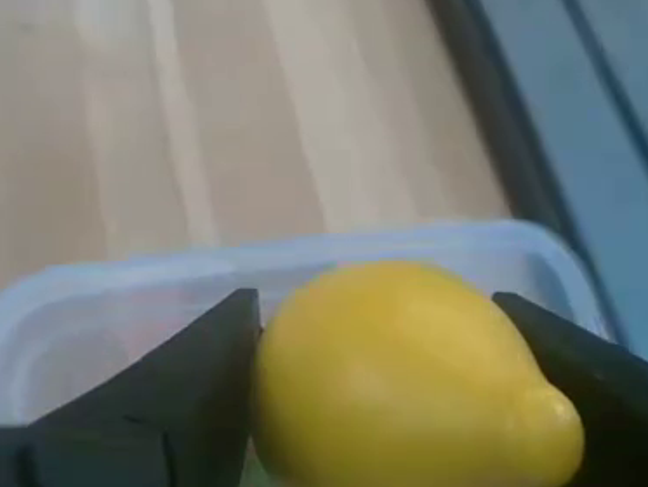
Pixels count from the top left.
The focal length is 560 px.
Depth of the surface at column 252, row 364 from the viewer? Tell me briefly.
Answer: The range from the camera to the surface at column 252, row 364 is 0.093 meters.
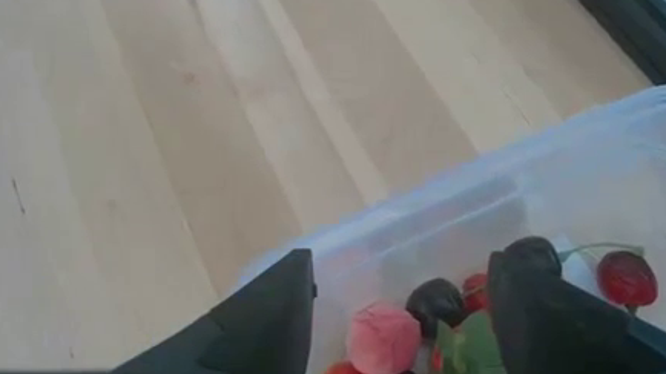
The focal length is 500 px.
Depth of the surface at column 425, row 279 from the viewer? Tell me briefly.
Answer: The range from the camera to the surface at column 425, row 279 is 0.214 meters.
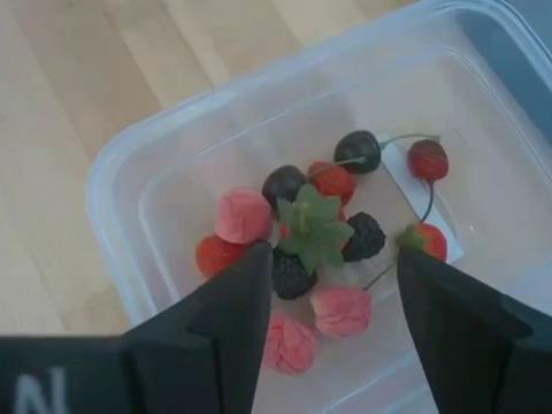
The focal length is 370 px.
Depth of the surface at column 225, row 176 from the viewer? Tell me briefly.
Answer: The range from the camera to the surface at column 225, row 176 is 0.206 meters.
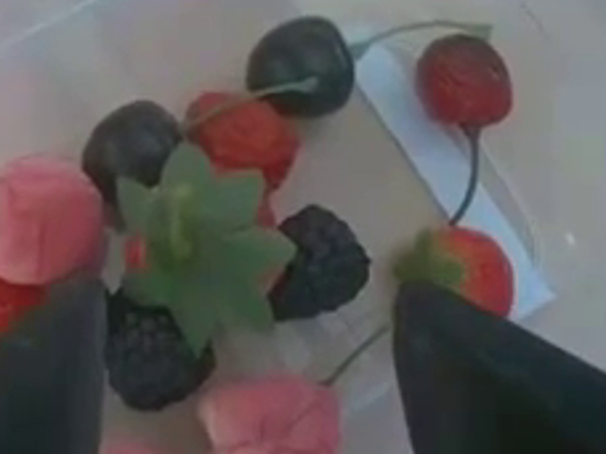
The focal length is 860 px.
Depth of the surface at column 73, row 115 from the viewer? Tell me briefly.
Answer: The range from the camera to the surface at column 73, row 115 is 0.199 meters.
